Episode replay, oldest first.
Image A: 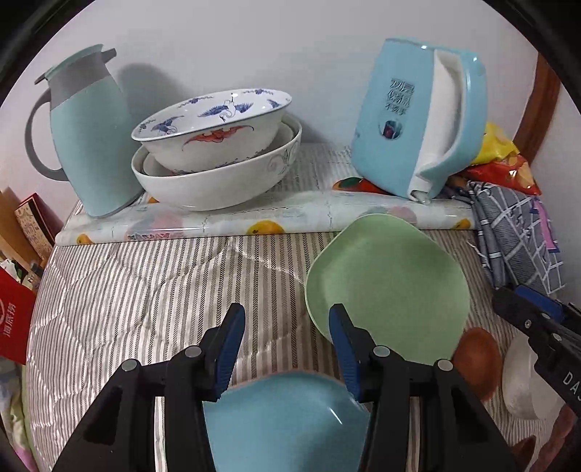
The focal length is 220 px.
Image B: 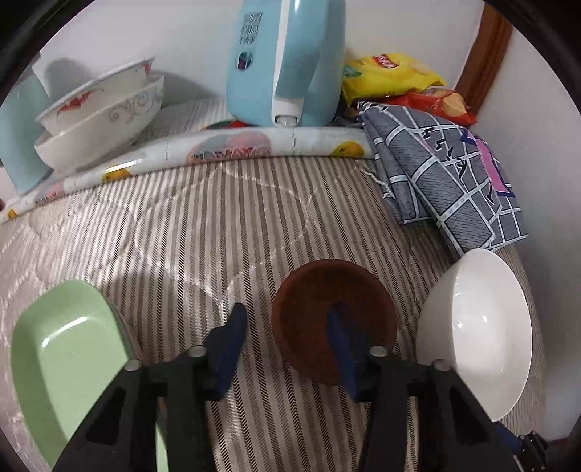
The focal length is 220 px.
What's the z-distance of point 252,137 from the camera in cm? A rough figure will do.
Roughly 19 centimetres.
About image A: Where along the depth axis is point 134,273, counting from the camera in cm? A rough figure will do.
Point 134,273 sits about 20 centimetres away.
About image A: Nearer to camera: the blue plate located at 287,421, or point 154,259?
The blue plate located at 287,421 is closer to the camera.
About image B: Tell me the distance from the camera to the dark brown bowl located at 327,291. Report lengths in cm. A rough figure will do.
That's 14 centimetres.
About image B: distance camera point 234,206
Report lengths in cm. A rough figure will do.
18 centimetres.
